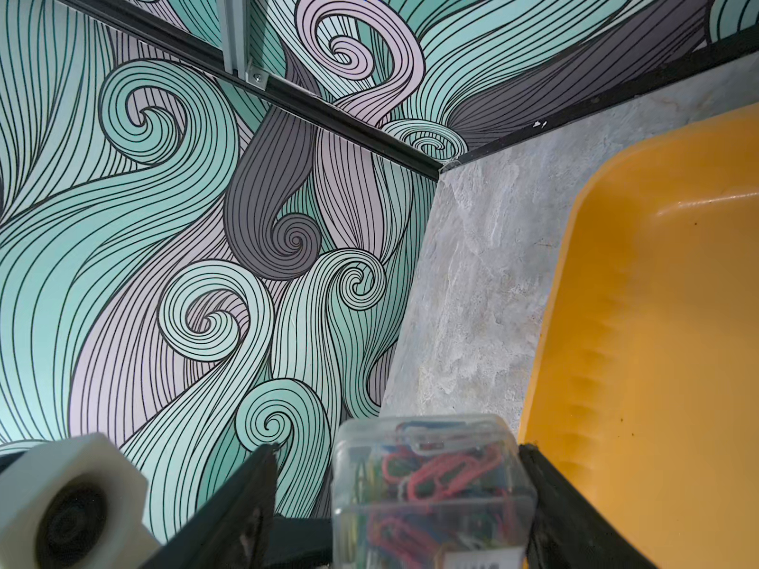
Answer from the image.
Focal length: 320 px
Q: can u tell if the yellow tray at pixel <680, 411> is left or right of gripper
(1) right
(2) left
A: (1) right
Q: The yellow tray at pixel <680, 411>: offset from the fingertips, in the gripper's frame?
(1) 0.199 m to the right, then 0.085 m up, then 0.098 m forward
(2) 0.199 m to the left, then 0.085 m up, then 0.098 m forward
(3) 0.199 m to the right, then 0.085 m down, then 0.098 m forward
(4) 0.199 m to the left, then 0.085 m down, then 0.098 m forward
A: (3) 0.199 m to the right, then 0.085 m down, then 0.098 m forward
